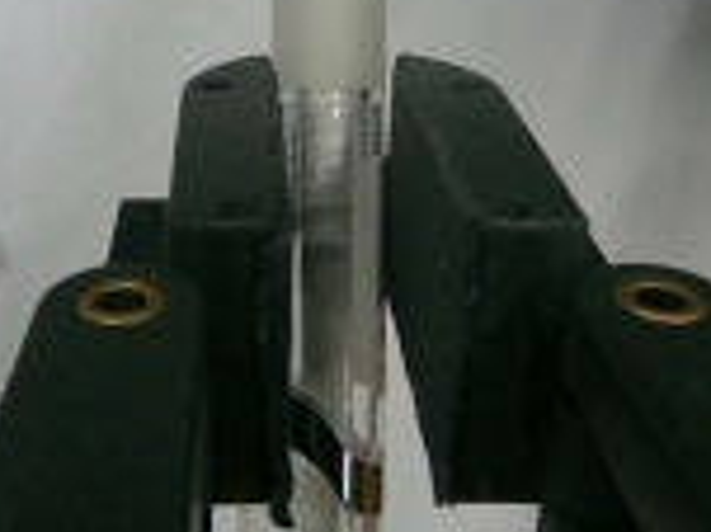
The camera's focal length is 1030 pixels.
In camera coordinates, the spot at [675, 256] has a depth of 26cm.
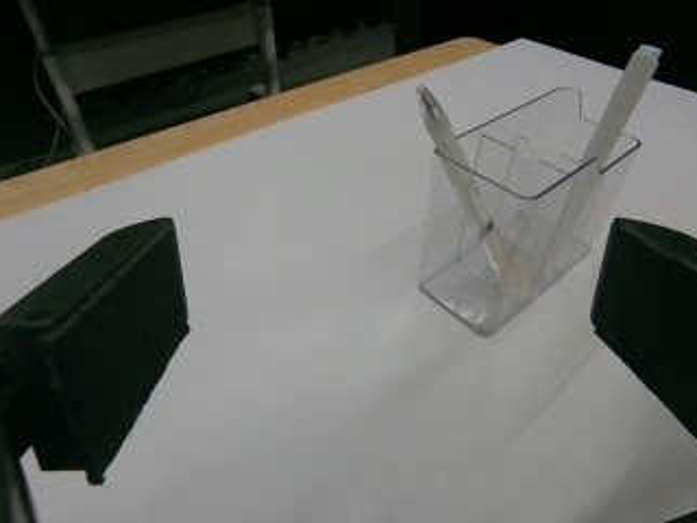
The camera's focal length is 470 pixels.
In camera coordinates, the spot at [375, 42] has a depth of 261cm.
